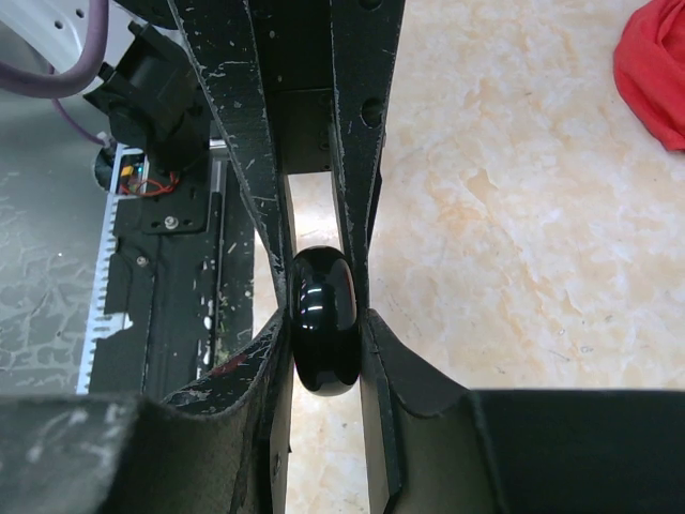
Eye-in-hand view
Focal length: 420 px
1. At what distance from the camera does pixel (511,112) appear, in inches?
18.6 in
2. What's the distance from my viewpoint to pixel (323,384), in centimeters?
13.0 cm
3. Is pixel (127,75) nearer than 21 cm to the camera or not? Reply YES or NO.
NO
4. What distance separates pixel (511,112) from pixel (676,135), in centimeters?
16.7 cm
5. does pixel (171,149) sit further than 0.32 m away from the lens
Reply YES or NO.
YES
